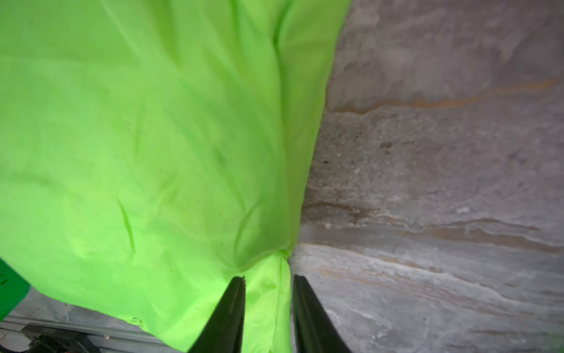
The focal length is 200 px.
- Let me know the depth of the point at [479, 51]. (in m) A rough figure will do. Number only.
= 0.06
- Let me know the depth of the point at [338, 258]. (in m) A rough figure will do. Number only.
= 0.11
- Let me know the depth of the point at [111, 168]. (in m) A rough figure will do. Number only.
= 0.09
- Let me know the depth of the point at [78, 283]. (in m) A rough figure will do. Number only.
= 0.13
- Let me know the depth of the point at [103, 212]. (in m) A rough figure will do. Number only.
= 0.10
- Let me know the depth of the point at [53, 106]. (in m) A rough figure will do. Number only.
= 0.08
